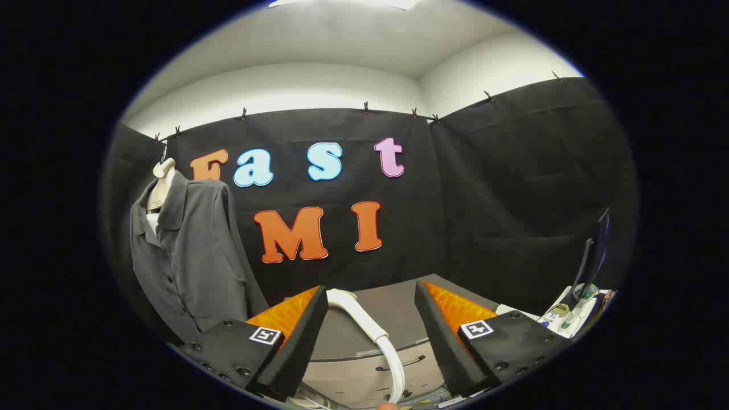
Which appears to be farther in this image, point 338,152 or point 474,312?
point 338,152

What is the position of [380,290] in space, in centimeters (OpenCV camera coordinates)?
(3.8, 28.8, 55.1)

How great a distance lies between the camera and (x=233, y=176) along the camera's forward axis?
0.85 m

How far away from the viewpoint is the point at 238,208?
86.0cm

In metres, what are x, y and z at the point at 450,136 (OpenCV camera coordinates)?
(0.591, -0.631, 1.150)

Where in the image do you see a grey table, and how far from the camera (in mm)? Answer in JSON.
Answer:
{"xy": [342, 341], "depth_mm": 303}

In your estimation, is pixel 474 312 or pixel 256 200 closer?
pixel 474 312

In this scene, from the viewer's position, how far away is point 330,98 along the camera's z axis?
1241 millimetres

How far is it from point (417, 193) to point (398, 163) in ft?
0.88

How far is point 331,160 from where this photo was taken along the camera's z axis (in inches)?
41.23

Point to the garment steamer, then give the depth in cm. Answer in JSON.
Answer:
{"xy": [365, 318], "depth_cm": 35.2}

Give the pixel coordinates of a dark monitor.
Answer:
(595, 250)

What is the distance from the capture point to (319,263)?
3.313ft

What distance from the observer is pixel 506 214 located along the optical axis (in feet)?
2.75

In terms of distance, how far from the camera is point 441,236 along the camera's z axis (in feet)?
4.17

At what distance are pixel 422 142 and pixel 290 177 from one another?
0.97m

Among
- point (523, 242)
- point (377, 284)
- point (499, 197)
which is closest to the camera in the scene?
point (523, 242)

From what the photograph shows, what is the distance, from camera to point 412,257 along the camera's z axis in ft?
3.98

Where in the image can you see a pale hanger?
(162,171)

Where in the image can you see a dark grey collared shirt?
[188, 256]

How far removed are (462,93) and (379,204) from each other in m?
1.41

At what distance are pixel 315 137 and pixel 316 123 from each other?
12.6 cm
